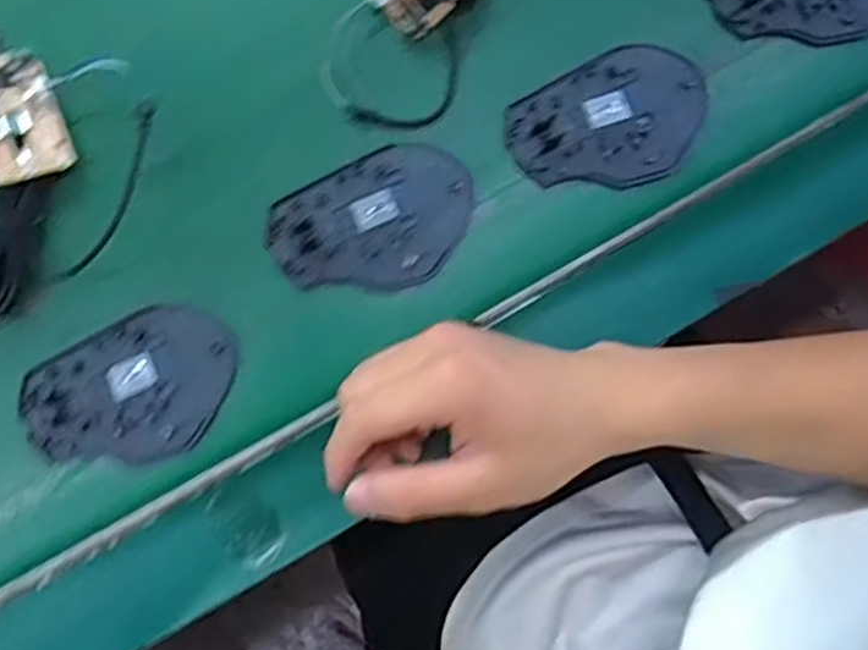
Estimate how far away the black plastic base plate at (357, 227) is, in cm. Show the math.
Edges: (283, 274), (472, 180)
Real size ≈ 11.3 cm
Size in pixels = √((472 − 283)² + (274 − 180)²) = 211 px
Focal length ≈ 780 px
Distance from the camera = focal length × real size ÷ size in pixels = 780 × 11.3 ÷ 211 = 41.8 cm
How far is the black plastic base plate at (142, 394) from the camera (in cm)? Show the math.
Edges: (30, 442), (236, 339)
Real size ≈ 12.0 cm
Size in pixels = √((236 − 30)² + (442 − 339)²) = 230 px
Distance from the camera = focal length × real size ÷ size in pixels = 780 × 12.0 ÷ 230 = 40.7 cm
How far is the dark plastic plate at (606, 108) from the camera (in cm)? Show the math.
Edges: (522, 171), (703, 75)
Real size ≈ 11.2 cm
Size in pixels = √((703 − 522)² + (171 − 75)²) = 205 px
Distance from the camera = focal length × real size ÷ size in pixels = 780 × 11.2 ÷ 205 = 42.6 cm
